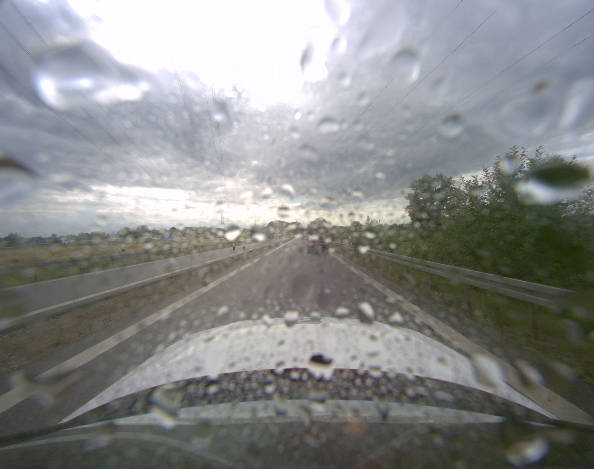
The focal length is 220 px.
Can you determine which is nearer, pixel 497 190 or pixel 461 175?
pixel 497 190

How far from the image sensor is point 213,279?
722 cm

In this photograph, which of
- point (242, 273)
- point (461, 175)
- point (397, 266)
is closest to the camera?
point (461, 175)

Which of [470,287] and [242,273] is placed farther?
[242,273]

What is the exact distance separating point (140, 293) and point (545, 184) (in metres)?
10.9

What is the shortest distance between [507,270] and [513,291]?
9.33 ft

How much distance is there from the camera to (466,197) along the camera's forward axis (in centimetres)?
688

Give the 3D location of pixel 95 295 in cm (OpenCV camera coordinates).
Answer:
(-565, 170, 612)

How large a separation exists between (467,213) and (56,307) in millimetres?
11081

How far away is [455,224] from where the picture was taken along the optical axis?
7.06m

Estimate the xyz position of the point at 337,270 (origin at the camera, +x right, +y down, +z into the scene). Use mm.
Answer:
(1549, 1538, 9381)

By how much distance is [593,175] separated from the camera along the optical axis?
530 centimetres

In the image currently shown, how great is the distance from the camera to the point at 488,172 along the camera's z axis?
256 inches

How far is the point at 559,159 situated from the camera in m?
5.67

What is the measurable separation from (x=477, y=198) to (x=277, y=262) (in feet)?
30.3

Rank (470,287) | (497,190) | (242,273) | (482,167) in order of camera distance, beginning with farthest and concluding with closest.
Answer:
(242,273) → (482,167) → (497,190) → (470,287)

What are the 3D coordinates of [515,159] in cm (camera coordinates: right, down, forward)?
(593, -201, 615)

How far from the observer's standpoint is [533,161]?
21.5ft

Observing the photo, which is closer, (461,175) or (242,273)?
(461,175)

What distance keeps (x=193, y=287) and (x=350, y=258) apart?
9444mm

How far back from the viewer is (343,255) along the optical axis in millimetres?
15767

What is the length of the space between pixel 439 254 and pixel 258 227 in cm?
1079

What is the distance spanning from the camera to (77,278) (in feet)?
33.4
